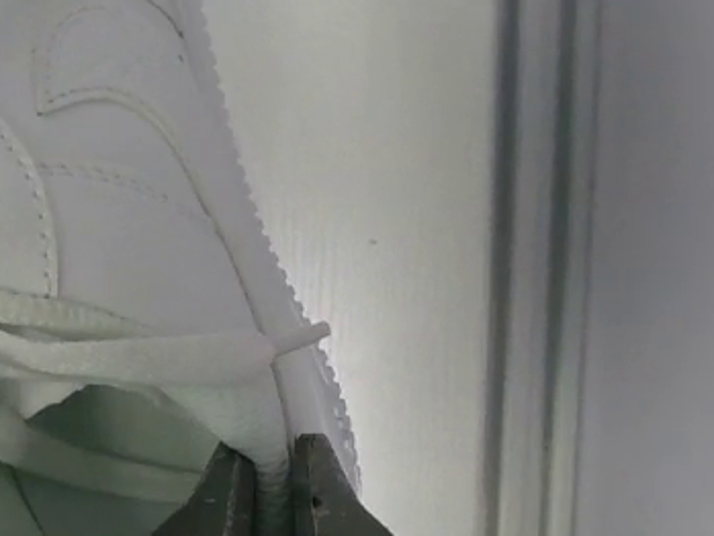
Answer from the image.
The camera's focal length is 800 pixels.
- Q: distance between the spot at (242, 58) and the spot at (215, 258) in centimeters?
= 18.2
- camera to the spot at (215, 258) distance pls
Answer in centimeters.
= 13.5
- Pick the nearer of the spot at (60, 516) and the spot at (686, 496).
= spot at (60, 516)
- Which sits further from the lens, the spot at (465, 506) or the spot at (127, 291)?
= spot at (465, 506)
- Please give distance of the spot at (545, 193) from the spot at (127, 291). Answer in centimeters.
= 24.0
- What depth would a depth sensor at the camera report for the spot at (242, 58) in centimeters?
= 30.0
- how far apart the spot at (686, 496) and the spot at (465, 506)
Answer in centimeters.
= 8.4
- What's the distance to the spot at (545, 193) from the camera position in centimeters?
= 33.1
